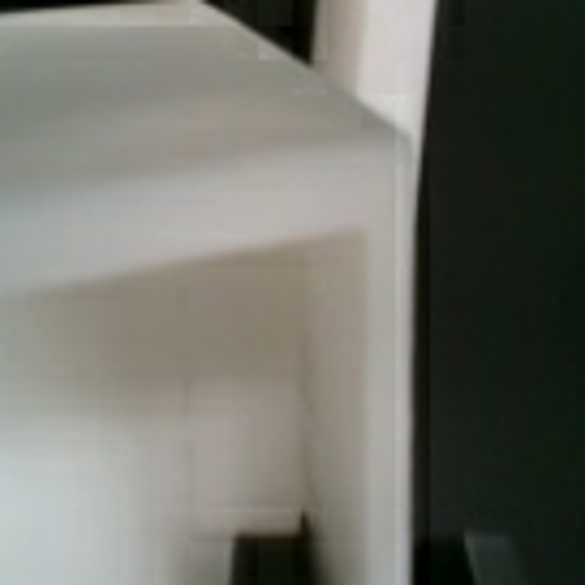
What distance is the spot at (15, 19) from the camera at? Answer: Around 158 millimeters.
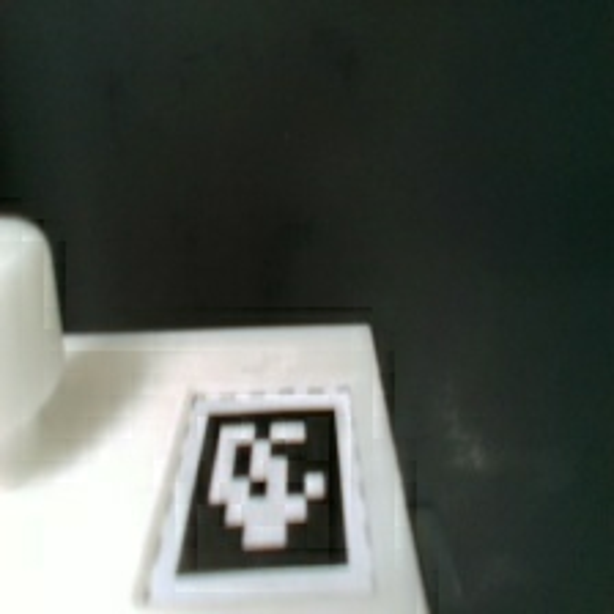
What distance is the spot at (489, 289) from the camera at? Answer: Around 135 millimeters.
